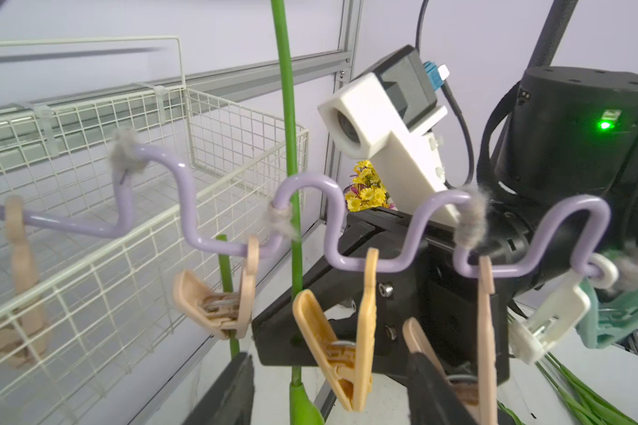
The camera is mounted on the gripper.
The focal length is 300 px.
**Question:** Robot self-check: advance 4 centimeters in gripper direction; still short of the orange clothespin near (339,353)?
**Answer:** No

